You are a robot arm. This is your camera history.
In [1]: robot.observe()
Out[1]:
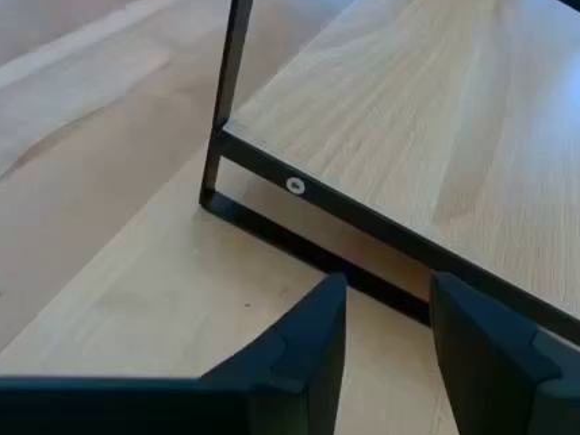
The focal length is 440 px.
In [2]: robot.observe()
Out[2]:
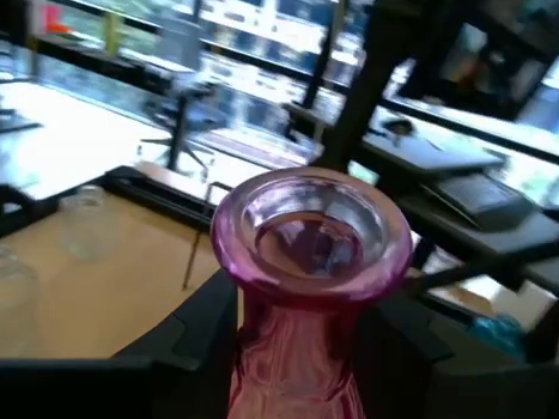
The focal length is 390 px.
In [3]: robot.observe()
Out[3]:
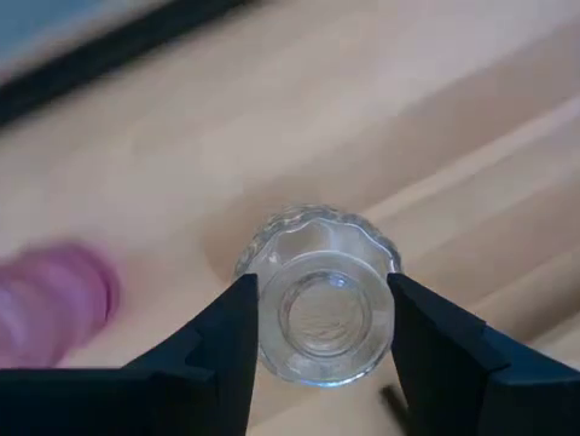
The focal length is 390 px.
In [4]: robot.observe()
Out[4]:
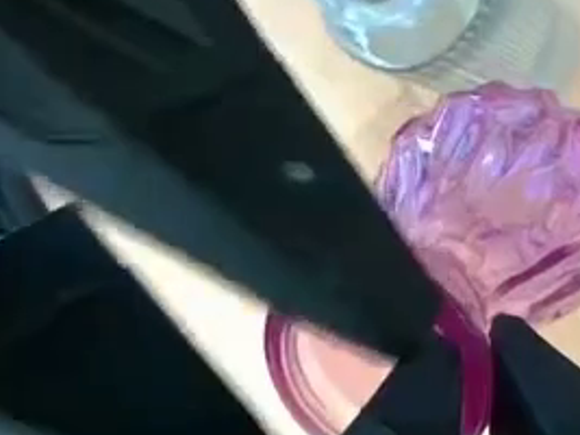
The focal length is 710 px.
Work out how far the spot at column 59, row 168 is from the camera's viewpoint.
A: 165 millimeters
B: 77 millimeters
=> B
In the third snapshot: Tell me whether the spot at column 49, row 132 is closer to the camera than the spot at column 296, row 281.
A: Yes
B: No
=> B
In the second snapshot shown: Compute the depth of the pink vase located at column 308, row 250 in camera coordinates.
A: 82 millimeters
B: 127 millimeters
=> A
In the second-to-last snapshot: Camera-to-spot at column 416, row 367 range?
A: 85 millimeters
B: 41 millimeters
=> A
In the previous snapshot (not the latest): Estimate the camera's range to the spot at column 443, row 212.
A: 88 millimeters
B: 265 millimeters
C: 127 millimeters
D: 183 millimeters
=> B
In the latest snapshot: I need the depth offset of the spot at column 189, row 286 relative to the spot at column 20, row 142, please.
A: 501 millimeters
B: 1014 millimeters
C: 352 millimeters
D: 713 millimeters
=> C
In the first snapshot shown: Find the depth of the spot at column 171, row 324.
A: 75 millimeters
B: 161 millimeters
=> B
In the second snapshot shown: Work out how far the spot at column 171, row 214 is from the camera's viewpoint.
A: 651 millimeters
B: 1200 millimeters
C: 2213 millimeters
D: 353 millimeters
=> A
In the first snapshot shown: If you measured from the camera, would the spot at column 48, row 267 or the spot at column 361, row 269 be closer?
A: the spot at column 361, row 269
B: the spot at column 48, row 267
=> B
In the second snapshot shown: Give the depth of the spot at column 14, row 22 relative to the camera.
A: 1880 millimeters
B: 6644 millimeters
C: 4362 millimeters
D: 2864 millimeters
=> A
